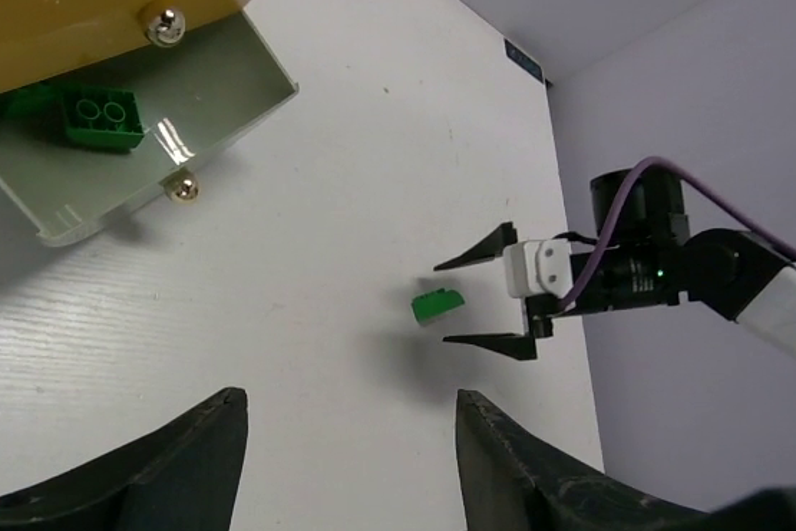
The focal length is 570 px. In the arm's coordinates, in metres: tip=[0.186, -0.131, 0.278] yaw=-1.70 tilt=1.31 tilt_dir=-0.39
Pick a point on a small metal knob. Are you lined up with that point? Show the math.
Small metal knob: pixel (165, 32)
Going straight down, the gripper lands at: (45, 467)
Error right in the image ≈ -0.021 m (measured parallel to the ground, though from here the point appears right of the landing spot)
Error up in the image ≈ 0.206 m
Image right, in the arm's axes = (cos(yaw), sin(yaw)) = (cos(-1.70), sin(-1.70)) = (-0.129, -0.992)
Image up, in the arm's axes = (-sin(yaw), cos(yaw)) = (0.992, -0.129)
Move = error right × image right + error up × image up = -0.021 × (-0.129, -0.992) + 0.206 × (0.992, -0.129) = (0.207, -0.006) m
Goal = tip + move = (0.186, -0.131) + (0.207, -0.006) = (0.393, -0.137) m
Distance to move = √(0.207² + (-0.006)²) = 0.207 m
Lined up (within 0.02 m)? 0.207 ≥ 0.02, so no
